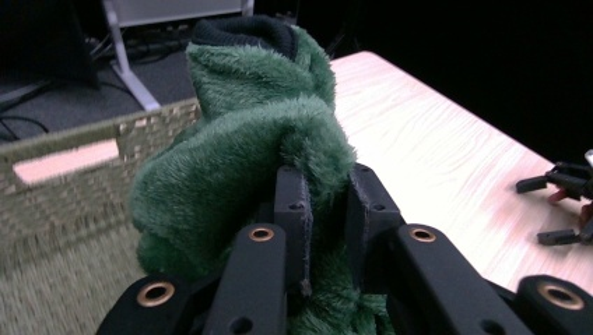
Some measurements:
**Question:** what's the real distance the spot at pixel (x=221, y=258) to the spot at pixel (x=60, y=302)
In millimetres, please.
**Answer:** approx 258 millimeters

**Question:** how far apart the spot at pixel (x=17, y=136) and the spot at pixel (x=505, y=170)
In millimetres, please.
**Answer:** Around 1636 millimeters.

**Question:** Which one is farther, camera-wise: the spot at pixel (x=101, y=193) or the spot at pixel (x=505, y=170)?
**Answer:** The spot at pixel (x=505, y=170) is deeper.

